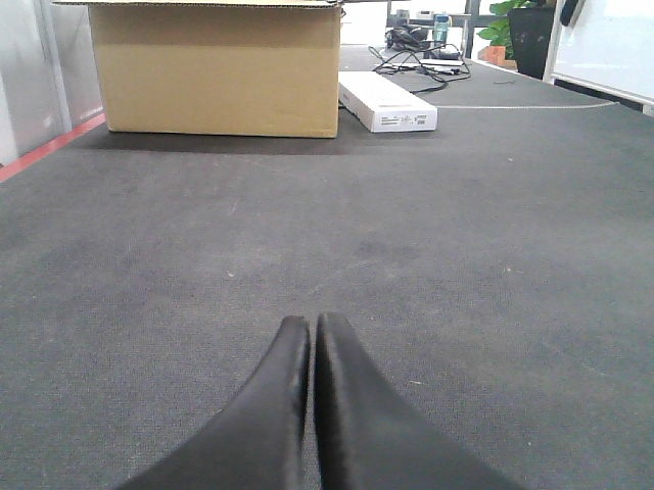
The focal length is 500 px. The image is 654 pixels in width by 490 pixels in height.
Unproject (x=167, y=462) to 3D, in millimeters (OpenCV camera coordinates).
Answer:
(-19, 31, 66)

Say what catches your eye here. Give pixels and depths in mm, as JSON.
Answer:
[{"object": "large tan cardboard box", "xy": [216, 69], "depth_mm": 826}]

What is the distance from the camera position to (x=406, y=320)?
0.400 m

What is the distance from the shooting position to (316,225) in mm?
570

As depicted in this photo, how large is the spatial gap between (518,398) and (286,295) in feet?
0.640

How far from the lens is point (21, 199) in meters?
0.633

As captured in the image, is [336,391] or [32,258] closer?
[336,391]

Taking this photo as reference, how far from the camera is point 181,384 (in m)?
0.334

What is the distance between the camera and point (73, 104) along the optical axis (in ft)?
3.063

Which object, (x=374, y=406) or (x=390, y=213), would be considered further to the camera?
(x=390, y=213)

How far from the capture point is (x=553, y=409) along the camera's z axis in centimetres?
31.7

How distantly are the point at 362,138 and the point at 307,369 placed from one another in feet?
3.294

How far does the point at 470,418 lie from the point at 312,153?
1.800 feet

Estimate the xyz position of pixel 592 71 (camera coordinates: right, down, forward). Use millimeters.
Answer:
(891, -486, 1643)

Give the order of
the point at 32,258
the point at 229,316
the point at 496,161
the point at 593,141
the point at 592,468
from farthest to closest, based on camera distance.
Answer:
1. the point at 593,141
2. the point at 496,161
3. the point at 32,258
4. the point at 229,316
5. the point at 592,468

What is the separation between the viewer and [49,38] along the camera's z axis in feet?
2.971

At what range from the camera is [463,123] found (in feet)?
4.060

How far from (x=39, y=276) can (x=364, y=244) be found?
306mm
